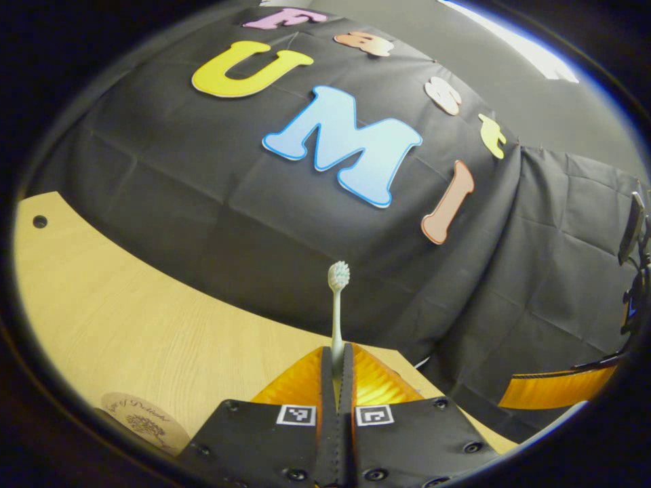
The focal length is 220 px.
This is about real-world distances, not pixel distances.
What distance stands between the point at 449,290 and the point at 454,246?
8.47 inches

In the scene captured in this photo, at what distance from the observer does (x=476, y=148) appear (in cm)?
70.8

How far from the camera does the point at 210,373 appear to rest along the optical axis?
0.219 m

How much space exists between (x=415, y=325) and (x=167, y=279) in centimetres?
85.5

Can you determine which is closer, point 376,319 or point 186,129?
point 186,129

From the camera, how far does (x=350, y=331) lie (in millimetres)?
681

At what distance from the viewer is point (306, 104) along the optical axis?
1.712 feet

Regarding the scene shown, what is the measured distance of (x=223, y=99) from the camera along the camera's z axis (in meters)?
0.449

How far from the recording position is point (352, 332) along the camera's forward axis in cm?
68.4

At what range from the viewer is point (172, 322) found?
0.269m

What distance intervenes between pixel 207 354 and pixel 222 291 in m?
0.314

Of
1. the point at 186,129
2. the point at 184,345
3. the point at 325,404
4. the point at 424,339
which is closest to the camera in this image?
the point at 325,404

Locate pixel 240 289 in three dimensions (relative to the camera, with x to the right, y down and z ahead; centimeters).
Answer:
(-23.7, 14.0, 55.7)

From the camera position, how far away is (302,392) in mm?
73

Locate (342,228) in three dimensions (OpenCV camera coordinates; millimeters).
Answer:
(46, -48, 603)

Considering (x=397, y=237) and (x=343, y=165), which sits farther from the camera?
(x=397, y=237)

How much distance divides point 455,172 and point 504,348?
2.803 feet
